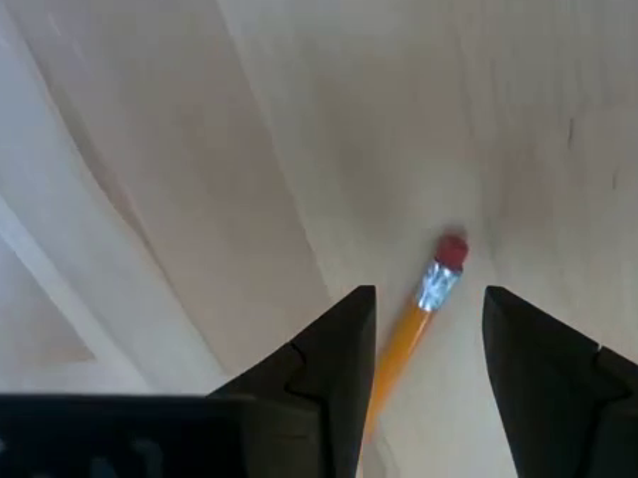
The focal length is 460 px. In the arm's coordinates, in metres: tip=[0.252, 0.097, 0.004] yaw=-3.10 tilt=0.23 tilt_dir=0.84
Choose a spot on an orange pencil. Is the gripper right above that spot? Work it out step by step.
Orange pencil: at (420, 315)
Where the gripper would land: (435, 280)
Gap right in the image ≈ -0.004 m
Gap up in the image ≈ -0.013 m
Image right, in the arm's axes = (cos(yaw), sin(yaw)) = (cos(-3.10), sin(-3.10)) = (-0.999, -0.042)
Image up, in the arm's axes = (-sin(yaw), cos(yaw)) = (0.042, -0.999)
Move = gap right * image right + gap up * image up = -0.004 * (-0.999, -0.042) + (-0.013) * (0.042, -0.999) = (0.003, 0.013) m
Goal = tip + move = (0.252, 0.097) + (0.003, 0.013) = (0.255, 0.110) m
Distance to move = sqrt(0.003^2 + 0.013^2) = 0.013 m
Lined up (within 0.02 m)? 0.013 < 0.02, so yes
